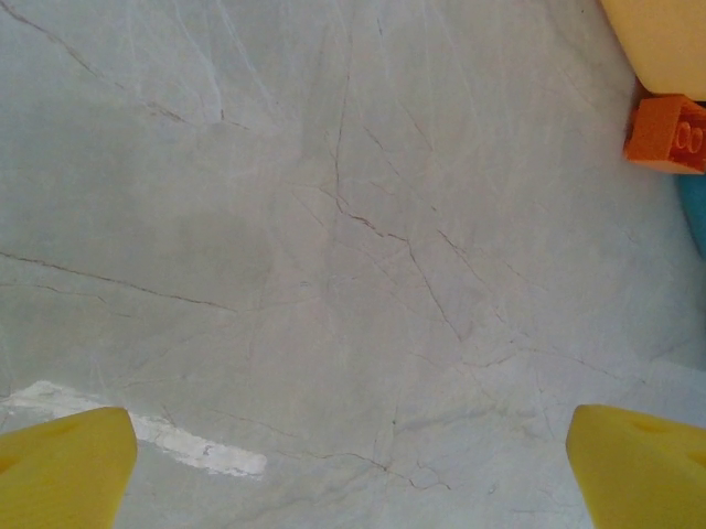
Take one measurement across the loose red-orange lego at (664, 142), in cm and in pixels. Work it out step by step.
Real size ~ 3.9 cm
Endpoints: (664, 95), (664, 171)
Size in the image = 171 - 95 = 76 px
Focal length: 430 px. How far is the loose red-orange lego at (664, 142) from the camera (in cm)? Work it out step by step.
Depth = focal length * real size / size in the image = 430 * 3.9 / 76 = 22.1 cm
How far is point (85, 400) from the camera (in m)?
0.122
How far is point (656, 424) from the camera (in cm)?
7.8
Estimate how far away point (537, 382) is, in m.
0.241
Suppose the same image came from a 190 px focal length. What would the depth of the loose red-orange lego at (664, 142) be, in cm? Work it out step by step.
Depth = focal length * real size / size in the image = 190 * 3.9 / 76 = 9.8 cm
